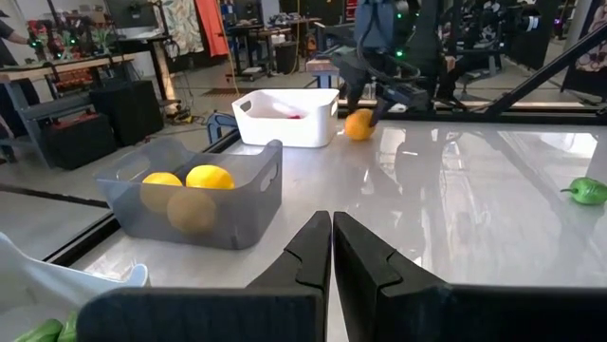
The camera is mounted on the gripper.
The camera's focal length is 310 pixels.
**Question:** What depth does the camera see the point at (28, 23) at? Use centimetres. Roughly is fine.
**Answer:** Maybe 300 cm.

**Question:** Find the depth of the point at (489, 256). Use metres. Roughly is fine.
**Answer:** Depth: 0.30 m.

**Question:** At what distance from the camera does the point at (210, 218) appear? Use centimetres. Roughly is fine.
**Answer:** About 32 cm.

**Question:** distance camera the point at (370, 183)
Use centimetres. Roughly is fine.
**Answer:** Estimated at 45 cm.

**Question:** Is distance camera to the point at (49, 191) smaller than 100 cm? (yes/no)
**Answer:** No

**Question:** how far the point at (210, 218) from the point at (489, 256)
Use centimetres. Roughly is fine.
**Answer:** It comes to 28 cm.

